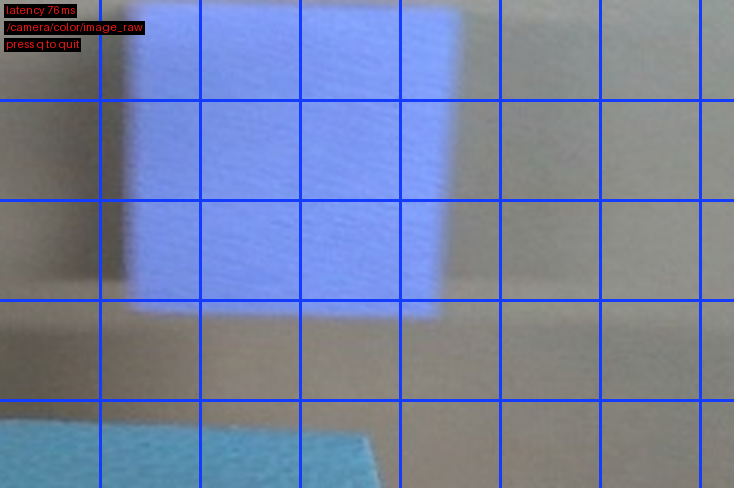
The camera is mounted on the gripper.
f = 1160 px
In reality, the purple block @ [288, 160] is 59 mm wide.
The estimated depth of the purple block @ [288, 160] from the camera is 213 mm.
